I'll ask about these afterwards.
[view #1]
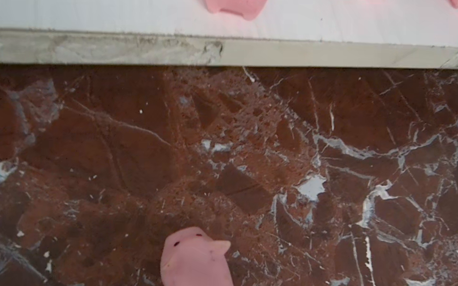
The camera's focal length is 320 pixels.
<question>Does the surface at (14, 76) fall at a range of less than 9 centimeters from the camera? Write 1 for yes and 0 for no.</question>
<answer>0</answer>
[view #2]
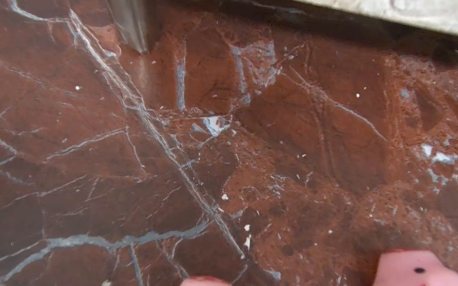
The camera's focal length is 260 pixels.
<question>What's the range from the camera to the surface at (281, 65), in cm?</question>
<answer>14.5 centimeters.</answer>
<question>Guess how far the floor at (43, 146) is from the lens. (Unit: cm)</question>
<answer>11.0 centimeters.</answer>
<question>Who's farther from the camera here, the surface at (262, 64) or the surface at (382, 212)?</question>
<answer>The surface at (262, 64).</answer>
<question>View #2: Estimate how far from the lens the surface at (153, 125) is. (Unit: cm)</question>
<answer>12.1 centimeters.</answer>
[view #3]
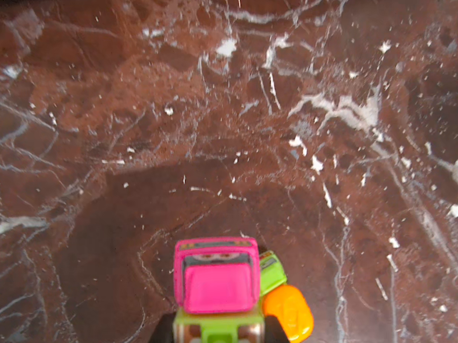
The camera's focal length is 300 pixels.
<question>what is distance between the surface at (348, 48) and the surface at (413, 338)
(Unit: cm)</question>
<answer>23.4 centimeters.</answer>
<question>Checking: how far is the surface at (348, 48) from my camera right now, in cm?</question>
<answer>28.6 centimeters.</answer>
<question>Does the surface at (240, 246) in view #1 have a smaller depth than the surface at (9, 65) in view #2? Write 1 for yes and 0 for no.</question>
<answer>0</answer>
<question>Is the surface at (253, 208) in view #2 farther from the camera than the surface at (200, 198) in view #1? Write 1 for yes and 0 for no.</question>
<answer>0</answer>
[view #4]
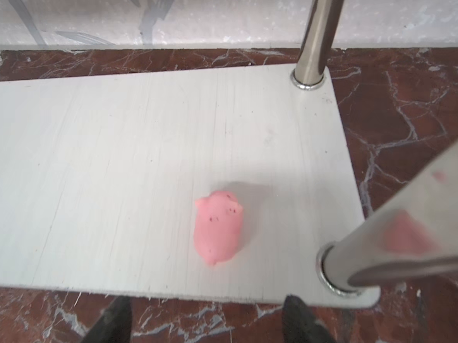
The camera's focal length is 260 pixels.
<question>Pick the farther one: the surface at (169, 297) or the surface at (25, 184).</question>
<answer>The surface at (25, 184).</answer>
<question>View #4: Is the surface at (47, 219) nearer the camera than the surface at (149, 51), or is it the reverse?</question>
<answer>The surface at (47, 219).</answer>
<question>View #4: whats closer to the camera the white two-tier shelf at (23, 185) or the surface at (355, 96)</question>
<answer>The white two-tier shelf at (23, 185).</answer>
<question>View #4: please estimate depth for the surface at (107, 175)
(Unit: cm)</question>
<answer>21.5 centimeters.</answer>
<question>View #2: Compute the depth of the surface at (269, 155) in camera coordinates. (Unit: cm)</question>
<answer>12.5 centimeters.</answer>
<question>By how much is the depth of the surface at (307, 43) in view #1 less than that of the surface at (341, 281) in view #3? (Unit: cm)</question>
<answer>6.8 centimeters.</answer>
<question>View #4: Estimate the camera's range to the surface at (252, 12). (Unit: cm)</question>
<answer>36.7 centimeters.</answer>
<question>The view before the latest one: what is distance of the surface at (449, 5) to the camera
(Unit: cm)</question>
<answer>32.4 centimeters.</answer>
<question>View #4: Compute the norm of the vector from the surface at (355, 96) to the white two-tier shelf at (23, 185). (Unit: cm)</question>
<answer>35.9 centimeters.</answer>
